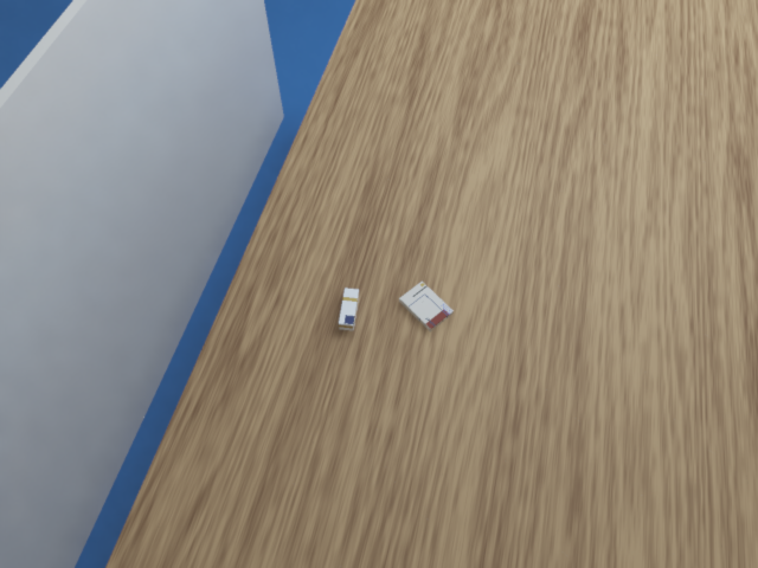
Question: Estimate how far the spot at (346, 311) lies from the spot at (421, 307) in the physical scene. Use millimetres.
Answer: 110

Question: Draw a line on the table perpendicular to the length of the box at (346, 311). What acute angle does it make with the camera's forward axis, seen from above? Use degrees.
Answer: 83

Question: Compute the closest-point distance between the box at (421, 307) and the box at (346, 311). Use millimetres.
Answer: 60

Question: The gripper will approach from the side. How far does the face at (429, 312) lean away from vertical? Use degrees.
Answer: 90

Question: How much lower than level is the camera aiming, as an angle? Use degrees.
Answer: 59

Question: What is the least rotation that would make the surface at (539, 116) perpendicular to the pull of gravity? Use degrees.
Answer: 0

